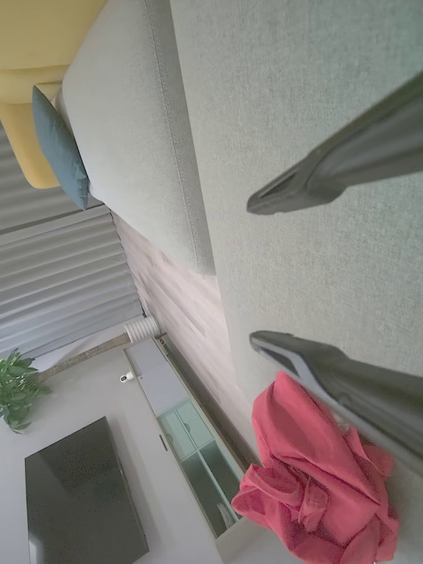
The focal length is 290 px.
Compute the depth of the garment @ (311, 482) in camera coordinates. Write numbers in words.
Two hundred sixty-five millimetres
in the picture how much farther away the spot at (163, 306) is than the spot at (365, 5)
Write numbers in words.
Two thousand seven hundred ninety-three millimetres
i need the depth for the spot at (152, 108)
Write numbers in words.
Four hundred eighty-nine millimetres
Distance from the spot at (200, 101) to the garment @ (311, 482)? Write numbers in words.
Three hundred ninety-five millimetres
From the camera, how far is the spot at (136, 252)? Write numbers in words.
Three thousand ninety-two millimetres
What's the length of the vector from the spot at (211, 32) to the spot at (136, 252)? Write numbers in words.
Two thousand nine hundred sixty-three millimetres
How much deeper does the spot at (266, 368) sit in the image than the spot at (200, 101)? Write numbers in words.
One hundred four millimetres
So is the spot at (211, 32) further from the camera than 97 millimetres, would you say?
Yes
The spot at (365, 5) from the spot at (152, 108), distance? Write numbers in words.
Four hundred thirty-two millimetres
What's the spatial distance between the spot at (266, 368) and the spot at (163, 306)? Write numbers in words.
Two thousand five hundred seventy-nine millimetres
